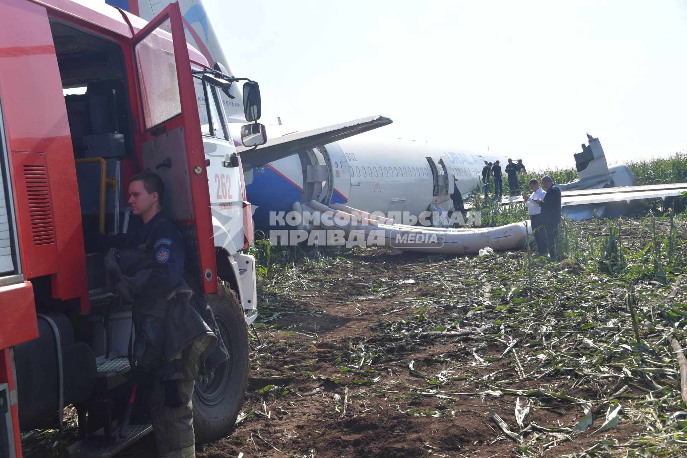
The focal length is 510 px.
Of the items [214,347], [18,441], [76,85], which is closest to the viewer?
[18,441]

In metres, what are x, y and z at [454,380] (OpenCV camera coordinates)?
(1.04, 1.42, 4.77)

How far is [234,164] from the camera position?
501 cm

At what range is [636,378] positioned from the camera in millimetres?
4219

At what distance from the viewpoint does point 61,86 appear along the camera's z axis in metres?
3.01

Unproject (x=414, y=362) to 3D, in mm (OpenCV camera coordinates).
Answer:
(751, 1407, 5363)

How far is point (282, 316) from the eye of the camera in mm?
7883

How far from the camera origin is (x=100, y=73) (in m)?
4.64

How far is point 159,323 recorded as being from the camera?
3.06 m

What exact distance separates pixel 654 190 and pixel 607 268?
37.8ft

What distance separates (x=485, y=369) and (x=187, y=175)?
3.34m

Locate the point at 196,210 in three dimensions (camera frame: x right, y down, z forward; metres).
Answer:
(-1.00, -0.13, 3.47)

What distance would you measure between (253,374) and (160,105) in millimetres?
2876

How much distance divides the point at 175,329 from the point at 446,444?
6.63ft

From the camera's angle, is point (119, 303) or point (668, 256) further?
point (668, 256)

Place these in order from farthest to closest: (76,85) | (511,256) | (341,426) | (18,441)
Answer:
(511,256)
(76,85)
(341,426)
(18,441)

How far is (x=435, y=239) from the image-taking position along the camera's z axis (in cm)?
1241

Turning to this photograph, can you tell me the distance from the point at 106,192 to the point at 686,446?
4182mm

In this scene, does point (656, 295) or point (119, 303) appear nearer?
point (119, 303)

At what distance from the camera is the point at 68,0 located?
10.7 feet

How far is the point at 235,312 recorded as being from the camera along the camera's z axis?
424cm

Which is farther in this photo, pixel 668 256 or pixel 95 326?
pixel 668 256

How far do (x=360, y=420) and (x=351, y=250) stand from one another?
374 inches
